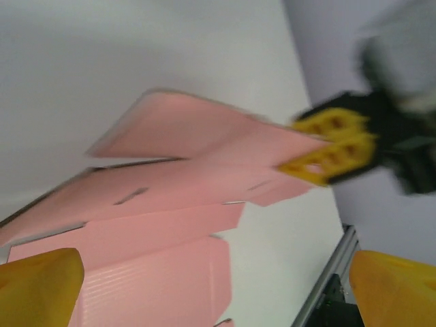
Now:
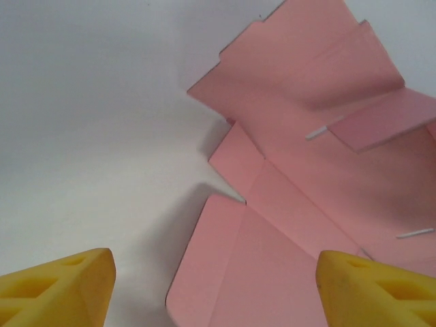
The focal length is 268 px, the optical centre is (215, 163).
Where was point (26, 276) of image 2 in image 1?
on the gripper
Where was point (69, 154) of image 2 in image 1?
out of view
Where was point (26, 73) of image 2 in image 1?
out of view
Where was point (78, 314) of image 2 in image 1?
on the gripper
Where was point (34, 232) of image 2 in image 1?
out of view
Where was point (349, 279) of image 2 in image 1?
on the gripper
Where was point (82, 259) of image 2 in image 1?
on the gripper
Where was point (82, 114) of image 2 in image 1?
out of view
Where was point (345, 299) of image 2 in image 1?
on the gripper
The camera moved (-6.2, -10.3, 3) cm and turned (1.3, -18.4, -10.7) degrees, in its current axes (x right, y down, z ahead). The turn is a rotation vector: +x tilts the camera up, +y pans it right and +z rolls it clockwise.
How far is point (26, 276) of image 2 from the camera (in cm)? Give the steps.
Match in image 1: it moves with the camera, so can't triangulate
Estimated depth ≈ 7.0 cm
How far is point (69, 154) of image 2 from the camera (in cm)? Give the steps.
Match in image 1: out of view, so can't triangulate
Estimated depth ≈ 14.6 cm
